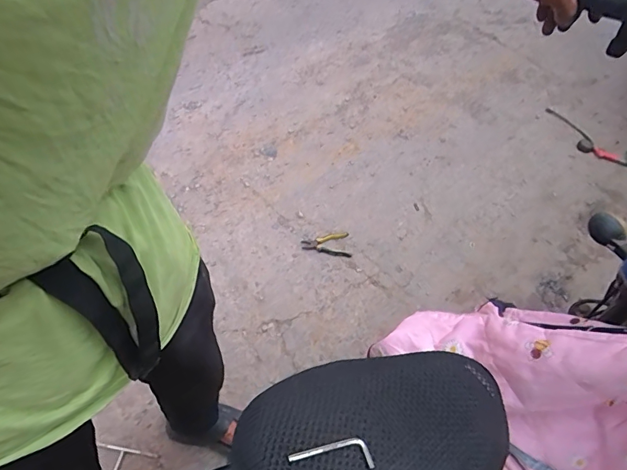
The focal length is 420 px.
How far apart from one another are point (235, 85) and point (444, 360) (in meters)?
2.175

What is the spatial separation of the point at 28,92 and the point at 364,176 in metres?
1.750

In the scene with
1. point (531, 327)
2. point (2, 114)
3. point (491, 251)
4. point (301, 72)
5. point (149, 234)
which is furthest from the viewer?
point (301, 72)

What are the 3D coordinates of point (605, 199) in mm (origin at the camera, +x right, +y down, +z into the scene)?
(1474, -179, 2076)

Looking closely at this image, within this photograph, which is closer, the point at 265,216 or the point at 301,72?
the point at 265,216

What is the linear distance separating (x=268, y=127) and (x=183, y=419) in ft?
4.577

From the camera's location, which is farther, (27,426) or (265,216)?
(265,216)

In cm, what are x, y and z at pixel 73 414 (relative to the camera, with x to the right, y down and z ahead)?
(-25.3, 18.9, 44.7)

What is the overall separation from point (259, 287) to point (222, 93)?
1268mm

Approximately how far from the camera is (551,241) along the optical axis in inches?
70.76

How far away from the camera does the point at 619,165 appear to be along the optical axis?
2252mm

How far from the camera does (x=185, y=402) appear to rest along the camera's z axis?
1103 millimetres

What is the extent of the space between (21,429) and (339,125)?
6.344 feet

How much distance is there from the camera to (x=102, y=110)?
0.808 ft

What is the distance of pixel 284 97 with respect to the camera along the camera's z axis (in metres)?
2.283

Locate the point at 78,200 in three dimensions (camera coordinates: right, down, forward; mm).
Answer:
(-150, -22, 274)

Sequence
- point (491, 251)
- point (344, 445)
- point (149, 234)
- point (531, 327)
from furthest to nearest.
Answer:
1. point (491, 251)
2. point (531, 327)
3. point (149, 234)
4. point (344, 445)

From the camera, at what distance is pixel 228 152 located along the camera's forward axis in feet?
6.459

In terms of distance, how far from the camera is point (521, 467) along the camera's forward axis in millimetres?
736

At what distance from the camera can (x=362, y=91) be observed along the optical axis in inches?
94.55

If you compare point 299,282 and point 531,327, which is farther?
point 299,282

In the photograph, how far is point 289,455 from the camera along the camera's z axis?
38.4 cm

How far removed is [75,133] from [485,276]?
1622 mm
